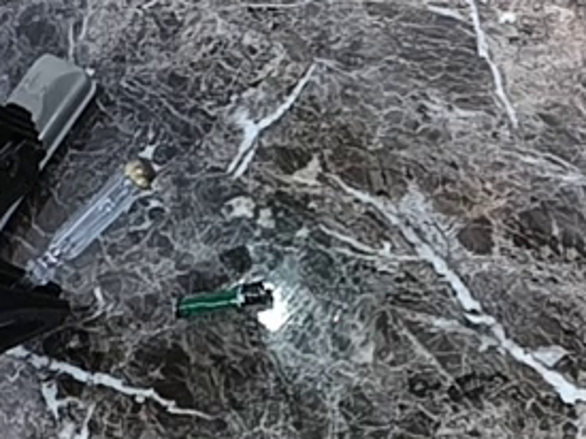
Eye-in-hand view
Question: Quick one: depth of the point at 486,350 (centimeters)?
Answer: approx. 28.2 centimeters

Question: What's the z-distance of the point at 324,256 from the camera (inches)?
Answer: approx. 12.7 inches

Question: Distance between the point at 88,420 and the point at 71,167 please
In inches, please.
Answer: approx. 5.6 inches

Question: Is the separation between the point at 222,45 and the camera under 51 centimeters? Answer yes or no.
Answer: yes

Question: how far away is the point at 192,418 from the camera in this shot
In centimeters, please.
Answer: approx. 31.0 centimeters

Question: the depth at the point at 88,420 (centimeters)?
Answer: approx. 32.5 centimeters

